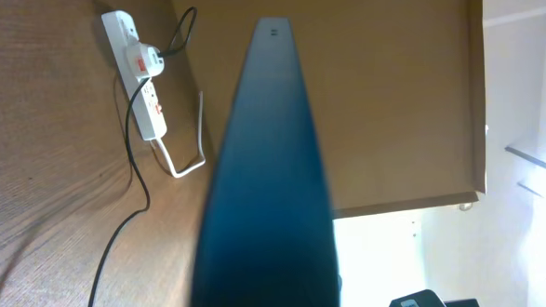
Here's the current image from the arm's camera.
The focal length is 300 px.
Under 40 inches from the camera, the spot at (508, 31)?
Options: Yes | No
No

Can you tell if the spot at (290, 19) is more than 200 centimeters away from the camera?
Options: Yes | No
No

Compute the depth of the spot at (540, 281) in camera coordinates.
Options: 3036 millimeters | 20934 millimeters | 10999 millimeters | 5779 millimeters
3036 millimeters

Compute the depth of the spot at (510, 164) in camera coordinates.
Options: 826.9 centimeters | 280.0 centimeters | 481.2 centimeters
280.0 centimeters

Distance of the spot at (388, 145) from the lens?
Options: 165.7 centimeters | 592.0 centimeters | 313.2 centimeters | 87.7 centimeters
87.7 centimeters

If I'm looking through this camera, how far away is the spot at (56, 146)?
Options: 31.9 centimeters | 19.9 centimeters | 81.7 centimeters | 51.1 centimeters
31.9 centimeters

